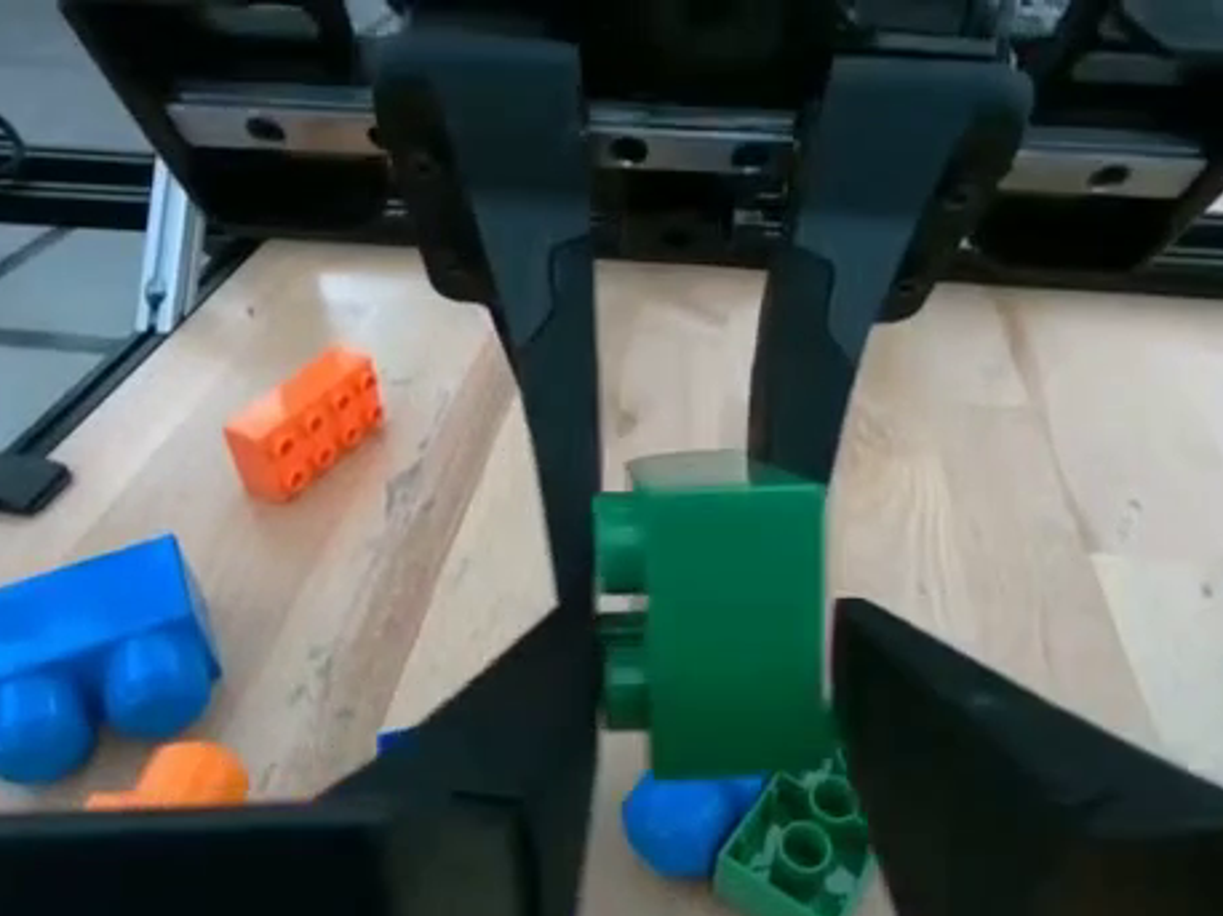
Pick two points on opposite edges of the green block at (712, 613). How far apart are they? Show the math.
Physical size ~ 2.5 cm
Edge pixels: (602, 619), (823, 608)
Apparent size = sqrt((823 - 602)**2 + (619 - 608)**2) = 221 px
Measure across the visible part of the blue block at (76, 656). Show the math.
Physical size ~ 4.7 cm
Edge pixels: (51, 573), (98, 724)
Apparent size = sqrt((98 - 51)**2 + (724 - 573)**2) = 158 px
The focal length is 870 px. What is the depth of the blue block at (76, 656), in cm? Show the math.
Depth = focal length * physical size / apparent size = 870 * 4.7 / 158 = 25.9 cm
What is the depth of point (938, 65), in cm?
11.2
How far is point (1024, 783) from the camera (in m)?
0.06
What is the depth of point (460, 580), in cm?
30.3
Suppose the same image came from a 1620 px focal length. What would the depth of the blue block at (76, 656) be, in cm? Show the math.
Depth = focal length * physical size / apparent size = 1620 * 4.7 / 158 = 48.2 cm
